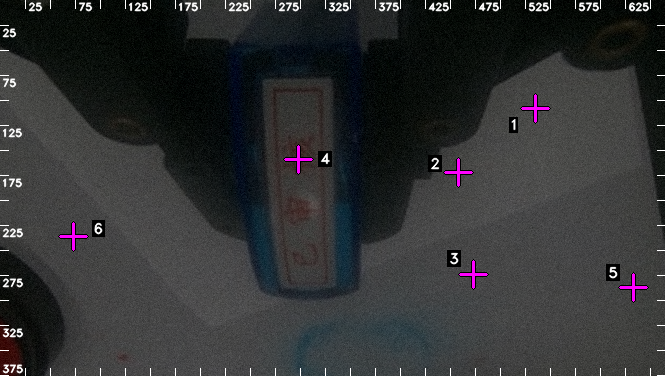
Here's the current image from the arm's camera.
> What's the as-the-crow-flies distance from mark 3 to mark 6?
12.4 cm
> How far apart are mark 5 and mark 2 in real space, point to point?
7.6 cm
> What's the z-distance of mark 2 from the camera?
13.0 cm
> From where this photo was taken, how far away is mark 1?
12.1 cm
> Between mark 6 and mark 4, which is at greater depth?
mark 6
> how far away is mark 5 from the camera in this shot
14.7 cm
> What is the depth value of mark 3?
14.6 cm
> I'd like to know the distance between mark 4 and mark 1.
7.1 cm
